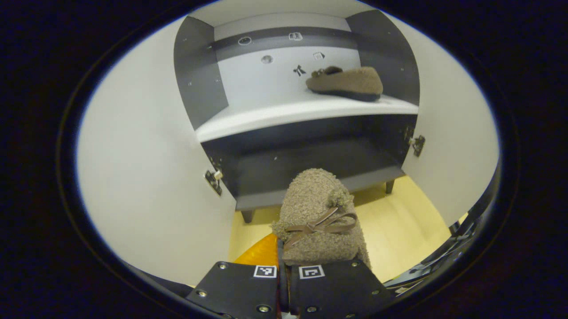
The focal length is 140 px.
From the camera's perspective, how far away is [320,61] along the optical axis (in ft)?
1.018

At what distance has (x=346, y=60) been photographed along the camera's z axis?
30.5 centimetres

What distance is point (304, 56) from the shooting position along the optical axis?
29.9 cm
